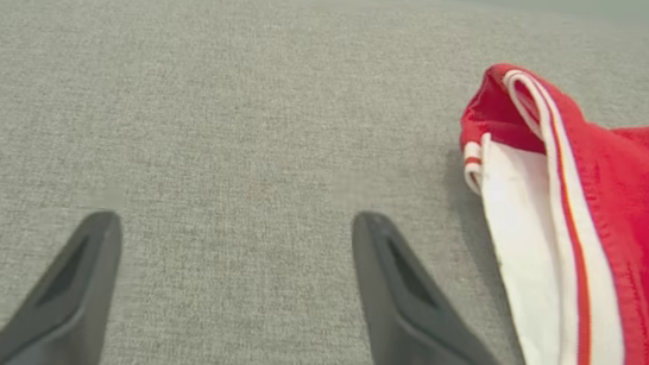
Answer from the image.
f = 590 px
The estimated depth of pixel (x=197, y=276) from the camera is 20cm.
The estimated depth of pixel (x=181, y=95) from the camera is 28cm.
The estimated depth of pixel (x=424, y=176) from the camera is 26cm.
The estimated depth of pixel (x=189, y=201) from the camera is 22cm.
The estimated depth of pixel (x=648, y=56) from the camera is 41cm.
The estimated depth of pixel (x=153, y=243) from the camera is 20cm.
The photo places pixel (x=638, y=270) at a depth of 21cm.
